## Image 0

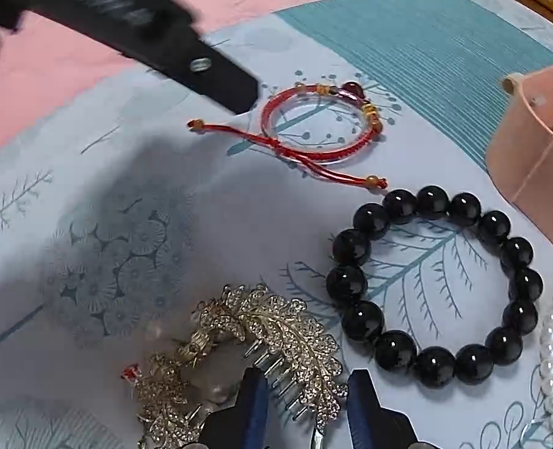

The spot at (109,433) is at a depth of 11.5 cm.
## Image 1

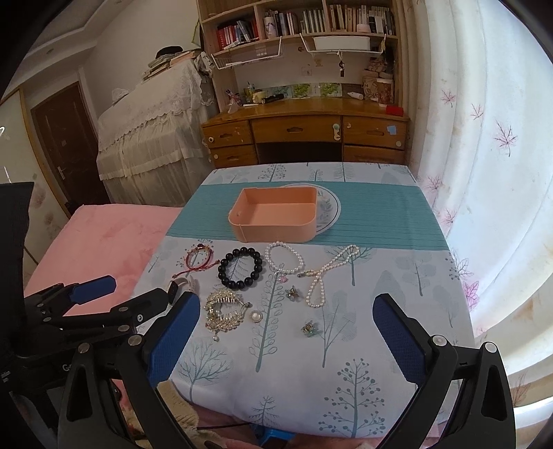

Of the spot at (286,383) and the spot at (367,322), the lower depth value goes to the spot at (286,383).
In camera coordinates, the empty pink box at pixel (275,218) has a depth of 47.6 cm.
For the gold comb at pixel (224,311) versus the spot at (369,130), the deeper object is the spot at (369,130).
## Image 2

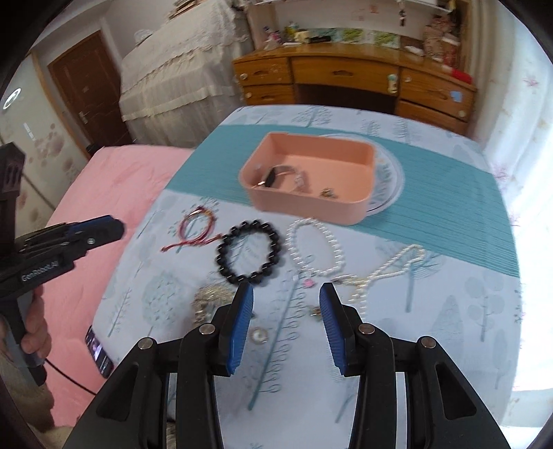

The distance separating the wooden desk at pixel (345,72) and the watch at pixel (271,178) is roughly 78.1 cm.
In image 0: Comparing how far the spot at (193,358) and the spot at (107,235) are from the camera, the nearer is the spot at (193,358).
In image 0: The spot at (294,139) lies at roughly 19.1 cm from the camera.
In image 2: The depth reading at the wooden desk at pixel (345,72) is 68.7 cm.
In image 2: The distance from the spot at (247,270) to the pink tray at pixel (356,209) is 15.2 cm.
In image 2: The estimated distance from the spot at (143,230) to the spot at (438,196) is 51.8 cm.
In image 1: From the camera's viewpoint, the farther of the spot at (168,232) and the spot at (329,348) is the spot at (168,232).
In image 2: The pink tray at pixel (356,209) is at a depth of 24.0 cm.
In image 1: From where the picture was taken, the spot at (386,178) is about 53.6 cm away.
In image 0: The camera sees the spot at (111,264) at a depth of 15.7 cm.
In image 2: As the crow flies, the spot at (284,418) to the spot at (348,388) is 7.4 cm.
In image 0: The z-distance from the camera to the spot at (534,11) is 69.5 cm.
